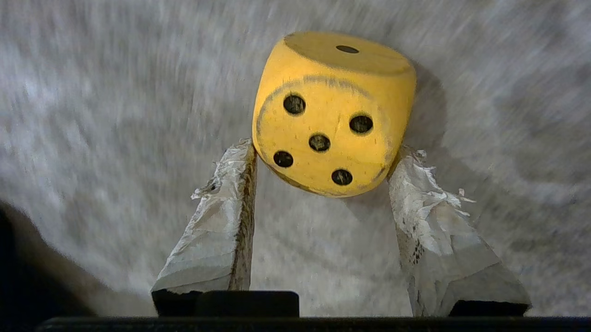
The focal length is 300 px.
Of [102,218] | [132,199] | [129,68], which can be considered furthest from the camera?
[102,218]

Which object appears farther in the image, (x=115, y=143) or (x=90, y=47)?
(x=115, y=143)

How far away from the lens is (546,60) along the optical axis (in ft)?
0.353

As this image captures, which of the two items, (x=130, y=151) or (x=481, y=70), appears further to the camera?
(x=130, y=151)

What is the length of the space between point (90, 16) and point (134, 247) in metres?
0.190

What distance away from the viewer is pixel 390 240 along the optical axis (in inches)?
6.58

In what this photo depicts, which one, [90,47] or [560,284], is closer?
[560,284]

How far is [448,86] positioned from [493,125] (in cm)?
2.5

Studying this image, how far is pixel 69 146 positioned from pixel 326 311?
0.234 meters

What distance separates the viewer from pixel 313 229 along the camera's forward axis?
0.184 meters

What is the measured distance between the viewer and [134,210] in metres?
0.240

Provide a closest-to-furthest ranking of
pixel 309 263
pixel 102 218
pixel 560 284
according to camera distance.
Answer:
pixel 560 284
pixel 309 263
pixel 102 218

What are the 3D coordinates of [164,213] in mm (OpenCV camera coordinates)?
(-101, 35, 229)

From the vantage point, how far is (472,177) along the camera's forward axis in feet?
0.446

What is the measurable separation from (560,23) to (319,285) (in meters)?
0.184

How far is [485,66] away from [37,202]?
382 mm

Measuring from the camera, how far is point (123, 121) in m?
0.197

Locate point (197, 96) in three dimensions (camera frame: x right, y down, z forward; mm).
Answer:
(-55, -40, 167)

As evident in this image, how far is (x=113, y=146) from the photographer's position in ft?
0.697

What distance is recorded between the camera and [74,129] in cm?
21.9

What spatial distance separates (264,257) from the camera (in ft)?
0.697

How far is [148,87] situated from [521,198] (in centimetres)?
20.5

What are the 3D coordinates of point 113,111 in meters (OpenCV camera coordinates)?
(-0.121, -0.037, 0.196)
